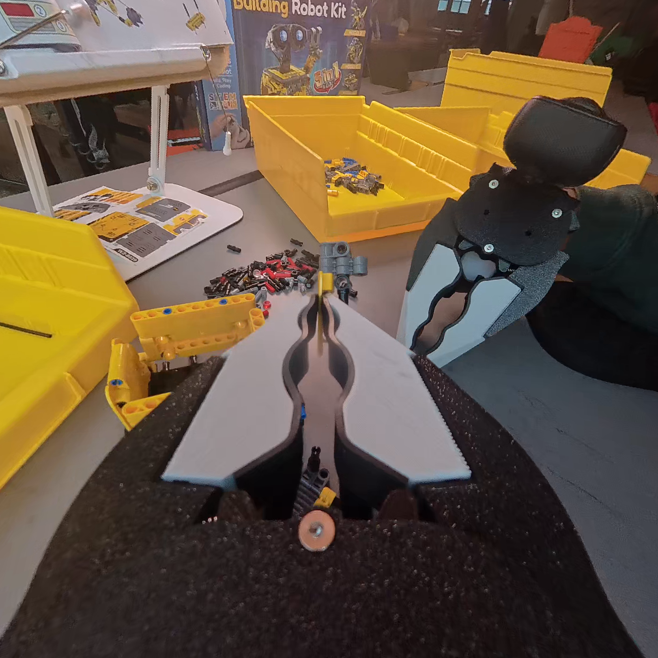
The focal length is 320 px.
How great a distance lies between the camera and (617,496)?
0.207 m

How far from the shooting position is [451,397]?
0.083 m

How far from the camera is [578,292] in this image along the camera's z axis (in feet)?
1.053

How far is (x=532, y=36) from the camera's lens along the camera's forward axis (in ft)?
11.527

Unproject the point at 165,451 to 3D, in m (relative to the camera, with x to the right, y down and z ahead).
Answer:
(-0.035, 0.027, 0.068)

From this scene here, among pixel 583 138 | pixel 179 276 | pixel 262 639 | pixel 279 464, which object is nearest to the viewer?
pixel 262 639

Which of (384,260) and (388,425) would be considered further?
(384,260)

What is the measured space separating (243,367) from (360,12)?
0.742 m

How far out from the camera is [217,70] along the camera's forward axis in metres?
0.354

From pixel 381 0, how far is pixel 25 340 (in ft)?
3.203

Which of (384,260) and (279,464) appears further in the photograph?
(384,260)

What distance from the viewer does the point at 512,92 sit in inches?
23.84

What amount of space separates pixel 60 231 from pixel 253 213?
0.269m

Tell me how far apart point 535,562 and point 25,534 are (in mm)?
233

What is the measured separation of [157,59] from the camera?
0.273m

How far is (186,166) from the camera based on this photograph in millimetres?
532

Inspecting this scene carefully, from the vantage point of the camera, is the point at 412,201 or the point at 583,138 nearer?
the point at 583,138

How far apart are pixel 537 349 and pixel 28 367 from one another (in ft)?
1.375

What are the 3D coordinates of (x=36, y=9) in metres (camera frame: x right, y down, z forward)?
(-0.189, -0.206, 0.203)

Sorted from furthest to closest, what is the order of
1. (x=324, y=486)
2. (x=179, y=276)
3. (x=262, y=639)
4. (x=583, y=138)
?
(x=179, y=276)
(x=324, y=486)
(x=583, y=138)
(x=262, y=639)

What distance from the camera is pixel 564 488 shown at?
0.207 m

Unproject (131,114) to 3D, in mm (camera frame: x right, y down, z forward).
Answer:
(-1446, -1564, 2314)

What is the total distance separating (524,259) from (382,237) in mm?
227
